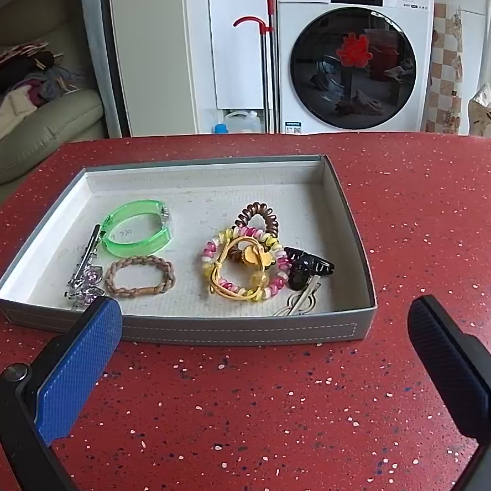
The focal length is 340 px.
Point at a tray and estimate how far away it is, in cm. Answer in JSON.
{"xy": [203, 192], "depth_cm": 37.1}
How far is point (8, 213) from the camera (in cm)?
36.3
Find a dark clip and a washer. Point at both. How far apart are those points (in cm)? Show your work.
Dark clip: at (304, 265), depth ~ 25.4 cm
Washer: at (354, 35), depth ~ 111.8 cm
Gap in the image plane ~ 72.9 cm
Depth gap = 111.8 - 25.4 = 86.4 cm
Straight-line distance = sqrt(gap in the image plane**2 + depth gap**2) = sqrt(72.9**2 + 86.4**2) = 113.0 cm
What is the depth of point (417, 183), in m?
0.38
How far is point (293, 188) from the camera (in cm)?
37.3
